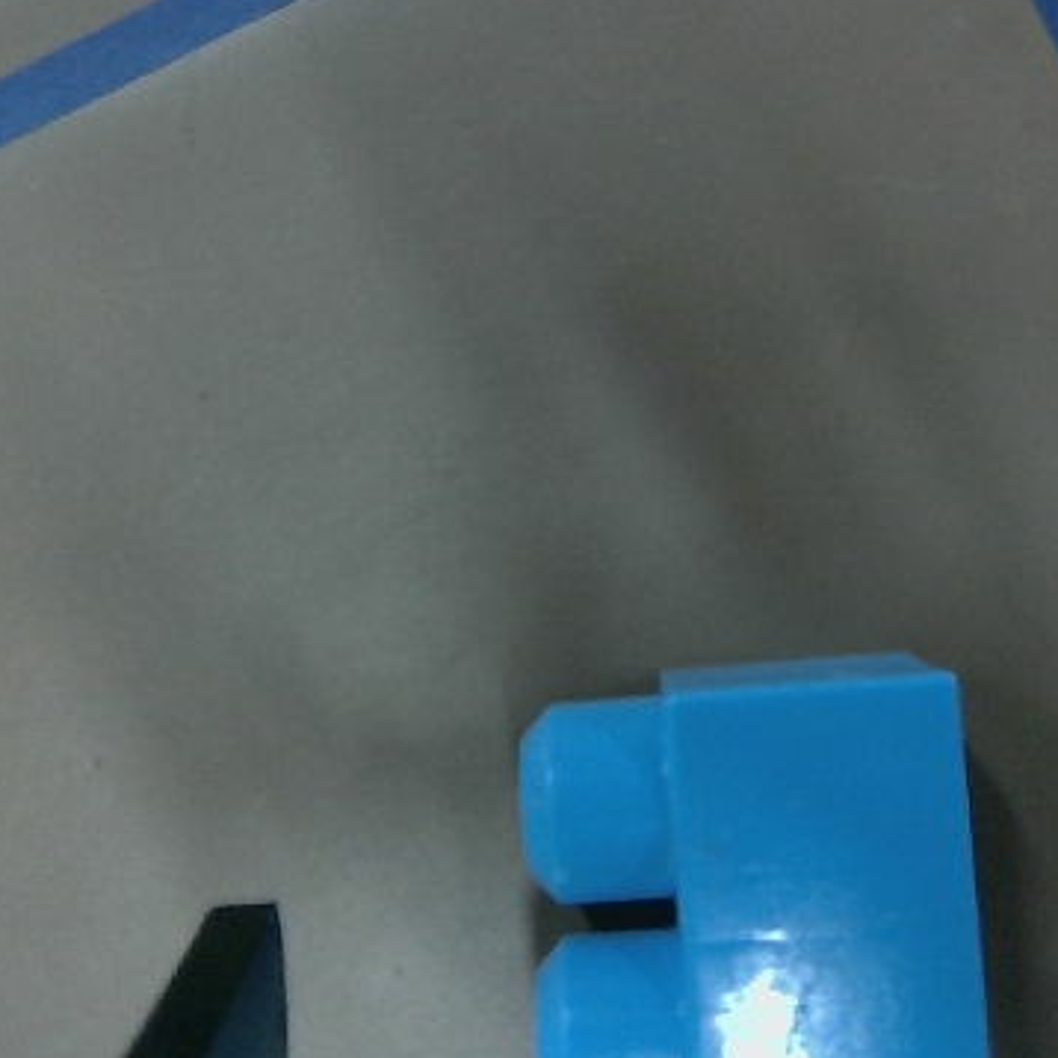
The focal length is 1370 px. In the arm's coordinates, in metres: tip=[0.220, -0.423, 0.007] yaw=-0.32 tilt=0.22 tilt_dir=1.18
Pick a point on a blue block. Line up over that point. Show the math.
Blue block: at (784, 799)
Where the gripper would land: (711, 928)
Gap right in the image ≈ 0.009 m
Gap up in the image ≈ 0.015 m
Image right, in the arm's axes = (cos(yaw), sin(yaw)) = (cos(-0.32), sin(-0.32)) = (0.949, -0.315)
Image up, in the arm's axes = (-sin(yaw), cos(yaw)) = (0.315, 0.949)
Move = gap right · image right + gap up · image up = 0.009 · (0.949, -0.315) + 0.015 · (0.315, 0.949) = (0.013, 0.011) m
New position = tip + move = (0.220, -0.423) + (0.013, 0.011) = (0.233, -0.412) m
Distance to move = √(0.013² + 0.011²) = 0.017 m
Lined up before the move (within 0.02 m)? 0.017 < 0.02, so yes
